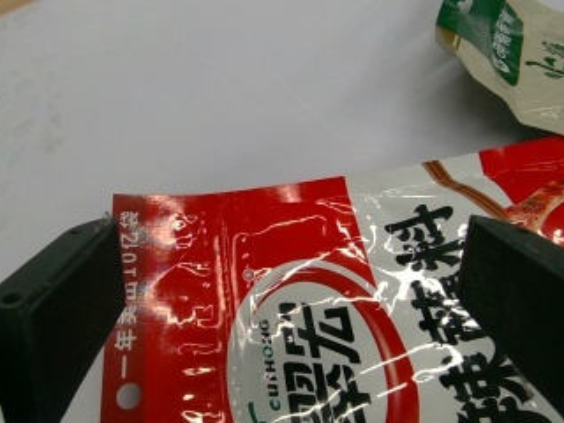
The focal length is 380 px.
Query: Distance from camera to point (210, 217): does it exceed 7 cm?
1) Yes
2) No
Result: 1
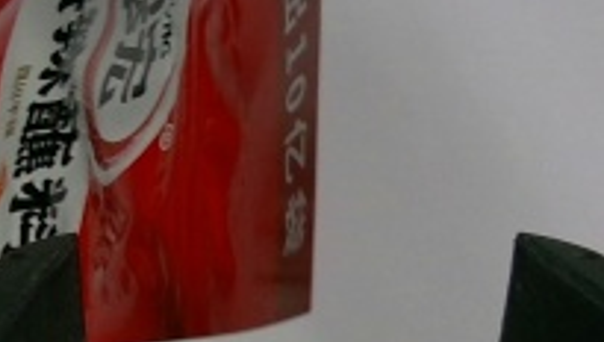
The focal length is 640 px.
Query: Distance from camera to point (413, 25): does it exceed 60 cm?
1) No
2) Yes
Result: 1
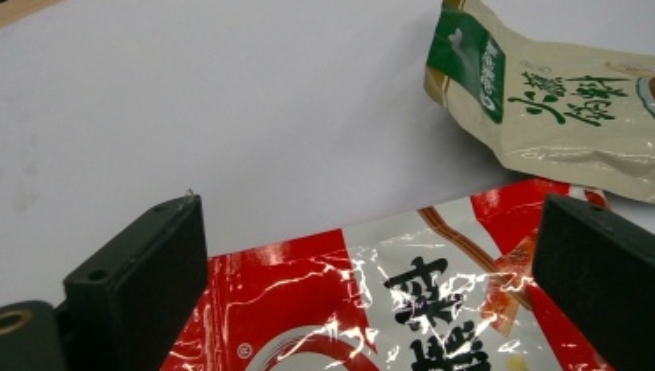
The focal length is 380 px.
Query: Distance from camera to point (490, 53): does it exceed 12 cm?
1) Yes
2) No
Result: 1
